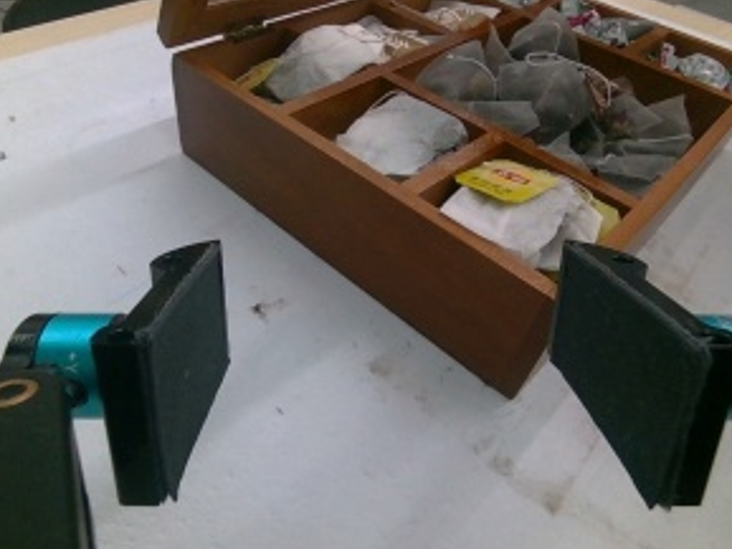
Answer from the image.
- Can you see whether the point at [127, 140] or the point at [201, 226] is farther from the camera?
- I think the point at [127, 140].
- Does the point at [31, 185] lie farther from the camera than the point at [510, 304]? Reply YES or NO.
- YES
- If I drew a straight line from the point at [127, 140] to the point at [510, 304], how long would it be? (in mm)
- approx 209 millimetres
